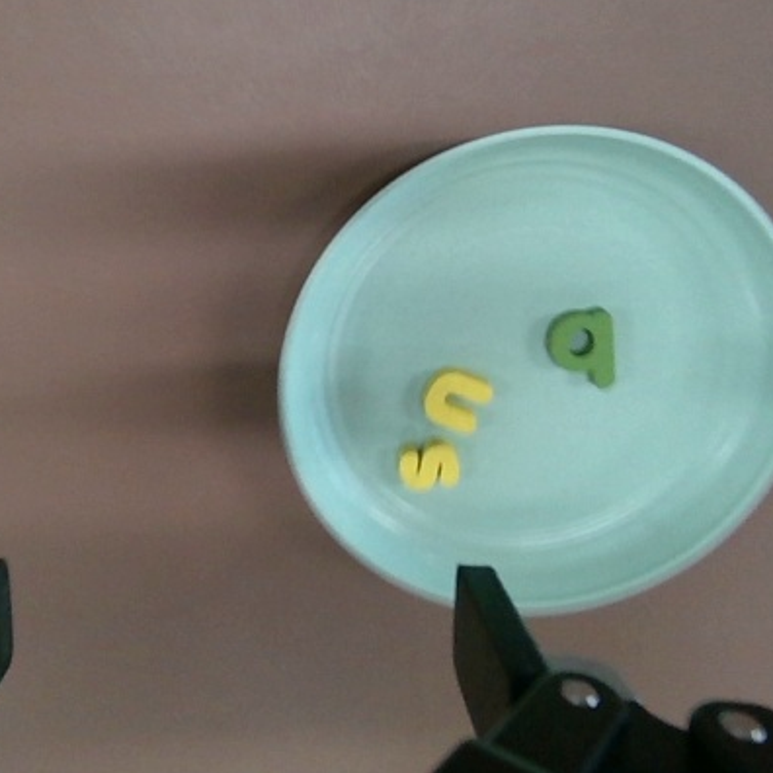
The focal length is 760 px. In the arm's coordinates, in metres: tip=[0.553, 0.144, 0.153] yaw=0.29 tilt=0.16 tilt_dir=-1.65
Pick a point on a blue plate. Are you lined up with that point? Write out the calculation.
Blue plate: at (594, 490)
Going straight down, the gripper lands at: (277, 375)
Error right in the picture ≈ 0.131 m
Error up in the picture ≈ -0.058 m
Picture right, in the arm's axes = (cos(yaw), sin(yaw)) = (cos(0.29), sin(0.29)) = (0.958, 0.286)
Picture up, in the arm's axes = (-sin(yaw), cos(yaw)) = (-0.286, 0.958)
Move = error right * picture right + error up * picture up = 0.131 * (0.958, 0.286) + (-0.058) * (-0.286, 0.958) = (0.142, -0.018) m
Goal = tip + move = (0.553, 0.144) + (0.142, -0.018) = (0.695, 0.126) m
Length of the move = sqrt(0.142^2 + (-0.018)^2) = 0.143 m
Lined up (within 0.02 m)? 0.143 >= 0.02, so no
